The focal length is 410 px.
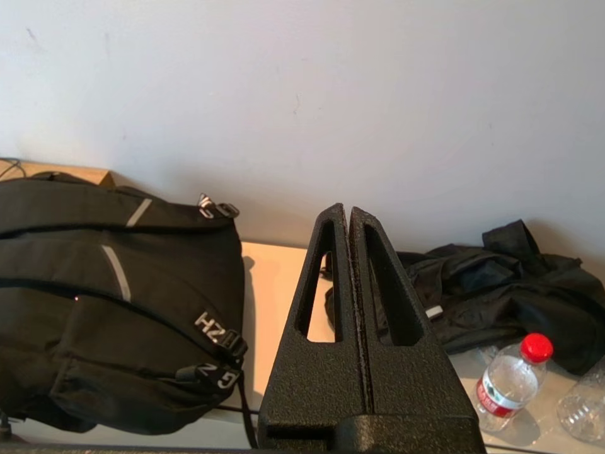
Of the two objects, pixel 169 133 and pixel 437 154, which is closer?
pixel 437 154

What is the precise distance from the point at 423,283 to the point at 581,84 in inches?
14.76

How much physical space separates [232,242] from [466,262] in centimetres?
40.7

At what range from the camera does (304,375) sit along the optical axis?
7.5 centimetres

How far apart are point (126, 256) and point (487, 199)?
1.925ft

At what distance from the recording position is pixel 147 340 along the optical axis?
51.9 cm

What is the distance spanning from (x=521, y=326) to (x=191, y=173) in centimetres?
63.9

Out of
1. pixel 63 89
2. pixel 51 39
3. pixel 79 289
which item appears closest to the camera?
pixel 79 289

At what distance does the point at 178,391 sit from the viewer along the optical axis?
1.670 ft

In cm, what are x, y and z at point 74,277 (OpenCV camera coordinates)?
(-28.2, 6.3, 51.4)

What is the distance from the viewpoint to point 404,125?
25.11 inches

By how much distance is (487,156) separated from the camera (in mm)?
647

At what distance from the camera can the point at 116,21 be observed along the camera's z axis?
609 mm

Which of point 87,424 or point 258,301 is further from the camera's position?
point 258,301

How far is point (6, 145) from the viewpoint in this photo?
849 millimetres

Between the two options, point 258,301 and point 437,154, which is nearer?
point 437,154

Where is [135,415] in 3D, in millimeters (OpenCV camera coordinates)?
(-202, 228, 497)

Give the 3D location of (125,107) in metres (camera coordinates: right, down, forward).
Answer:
(-0.305, -0.207, 0.719)

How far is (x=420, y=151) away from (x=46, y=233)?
0.567 meters

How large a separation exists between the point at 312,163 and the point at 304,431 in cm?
67.5

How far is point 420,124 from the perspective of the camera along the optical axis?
2.069ft

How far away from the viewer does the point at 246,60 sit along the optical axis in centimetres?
61.4

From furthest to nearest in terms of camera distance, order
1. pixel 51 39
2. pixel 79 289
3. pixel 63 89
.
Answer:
pixel 63 89, pixel 51 39, pixel 79 289
